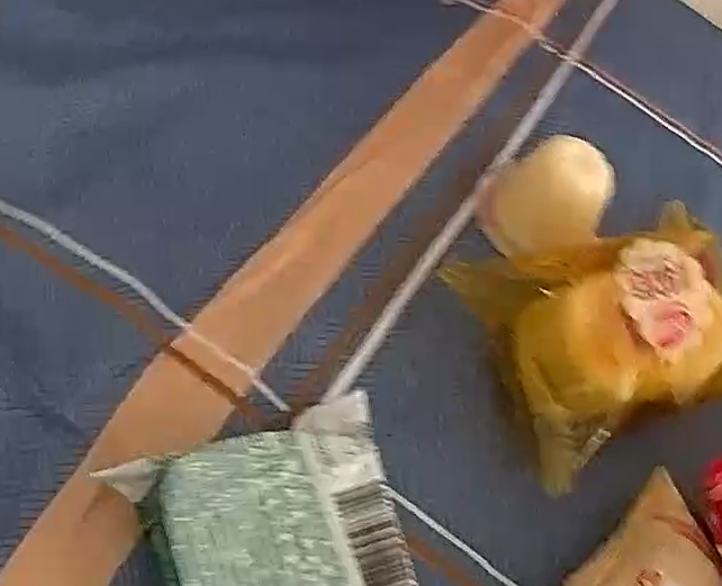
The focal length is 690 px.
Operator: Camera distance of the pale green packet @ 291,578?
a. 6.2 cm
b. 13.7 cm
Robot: b
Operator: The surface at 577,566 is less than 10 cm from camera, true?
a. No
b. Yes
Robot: a
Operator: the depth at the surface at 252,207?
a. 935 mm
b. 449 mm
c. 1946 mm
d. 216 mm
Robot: d
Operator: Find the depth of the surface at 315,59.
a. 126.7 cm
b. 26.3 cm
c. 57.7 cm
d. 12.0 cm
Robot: b
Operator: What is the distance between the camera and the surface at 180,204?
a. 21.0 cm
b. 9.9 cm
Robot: a
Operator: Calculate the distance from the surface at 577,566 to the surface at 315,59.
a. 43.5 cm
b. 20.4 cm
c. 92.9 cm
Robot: b
